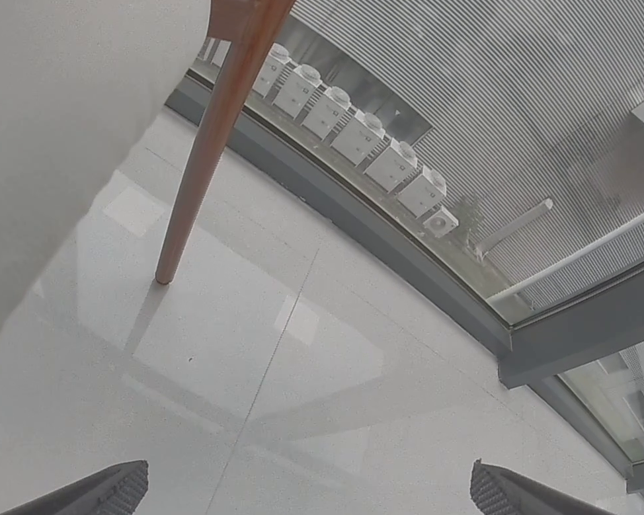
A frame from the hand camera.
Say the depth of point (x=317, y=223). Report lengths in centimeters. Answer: 76.2 cm.
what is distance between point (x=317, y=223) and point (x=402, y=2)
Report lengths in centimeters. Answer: Looks like 46.7 cm.
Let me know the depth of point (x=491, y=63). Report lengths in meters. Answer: Close to 0.556 m.
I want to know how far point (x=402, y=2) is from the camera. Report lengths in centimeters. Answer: Around 53.1 cm.
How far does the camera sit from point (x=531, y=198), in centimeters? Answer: About 70.2 cm.
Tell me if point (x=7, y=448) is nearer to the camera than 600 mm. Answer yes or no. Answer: yes
